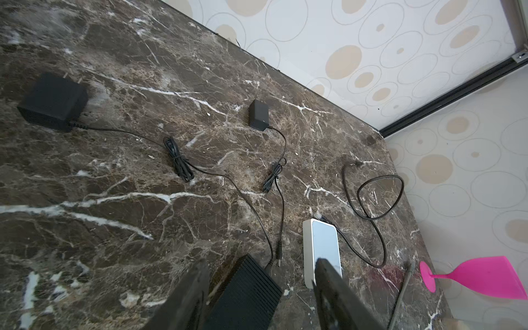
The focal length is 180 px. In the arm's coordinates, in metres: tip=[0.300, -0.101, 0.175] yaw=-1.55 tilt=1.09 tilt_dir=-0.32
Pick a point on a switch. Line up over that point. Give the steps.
Switch: at (245, 294)
Spot straight below the gripper: (182, 276)
Offset right in the image ~ 0.074 m
Offset up in the image ~ -0.019 m
Image right, in the arm's axes = (cos(yaw), sin(yaw)) = (cos(-1.55), sin(-1.55)) = (0.021, -1.000)
Image up, in the arm's axes = (-sin(yaw), cos(yaw)) = (1.000, 0.021)
Move = offset right * image right + offset up * image up = 0.074 * (0.021, -1.000) + (-0.019) * (1.000, 0.021) = (-0.017, -0.074) m
Target = tip + move = (0.300, -0.101) + (-0.017, -0.074) = (0.283, -0.175) m
Distance to move = sqrt((-0.017)**2 + (-0.074)**2) = 0.076 m
Lined up before the move (within 0.02 m)? 0.076 >= 0.02, so no
